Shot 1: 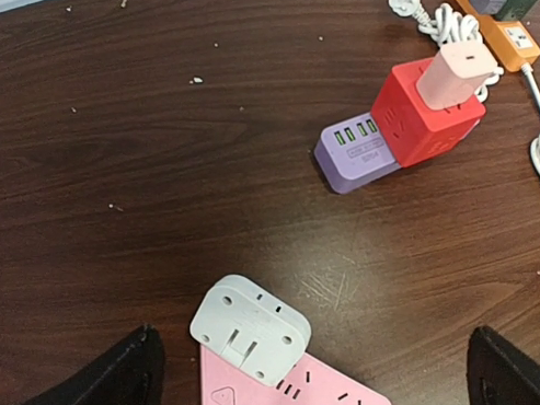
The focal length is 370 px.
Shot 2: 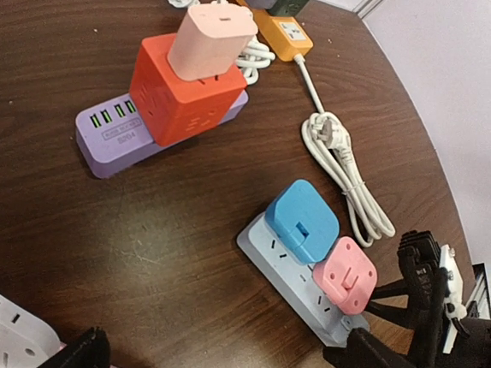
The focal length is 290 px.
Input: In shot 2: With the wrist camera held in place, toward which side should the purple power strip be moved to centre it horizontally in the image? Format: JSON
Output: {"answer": "right"}
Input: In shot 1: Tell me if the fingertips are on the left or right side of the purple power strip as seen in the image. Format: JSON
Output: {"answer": "left"}
